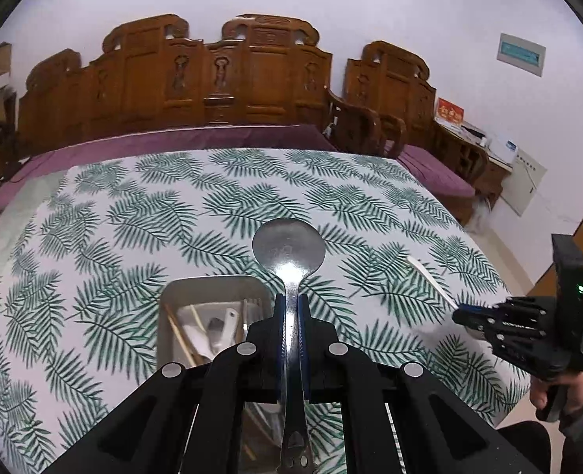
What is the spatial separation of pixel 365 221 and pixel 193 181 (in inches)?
14.98

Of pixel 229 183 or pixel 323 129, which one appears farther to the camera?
pixel 323 129

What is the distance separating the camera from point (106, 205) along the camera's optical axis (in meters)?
0.402

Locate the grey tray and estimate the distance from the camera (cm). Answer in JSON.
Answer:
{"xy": [213, 285], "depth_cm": 27.0}

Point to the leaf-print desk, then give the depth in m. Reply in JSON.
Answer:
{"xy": [143, 218], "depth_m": 0.395}

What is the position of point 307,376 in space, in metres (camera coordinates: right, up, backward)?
(0.005, -0.045, -0.069)

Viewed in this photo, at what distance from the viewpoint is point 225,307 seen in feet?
0.950

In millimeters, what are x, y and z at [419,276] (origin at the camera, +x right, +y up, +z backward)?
(229, -69, -386)

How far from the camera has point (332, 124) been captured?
1.133m

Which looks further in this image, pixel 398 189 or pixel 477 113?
pixel 477 113

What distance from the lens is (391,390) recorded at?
61mm

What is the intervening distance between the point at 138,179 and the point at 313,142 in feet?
2.698

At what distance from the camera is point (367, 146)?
0.836 meters

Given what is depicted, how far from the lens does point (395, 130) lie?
2.771 ft

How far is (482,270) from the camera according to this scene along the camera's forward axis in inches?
16.70

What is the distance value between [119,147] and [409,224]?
1.211m

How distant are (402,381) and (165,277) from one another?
0.333 meters

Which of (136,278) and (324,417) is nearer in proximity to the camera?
(324,417)

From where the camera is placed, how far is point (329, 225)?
0.451 m
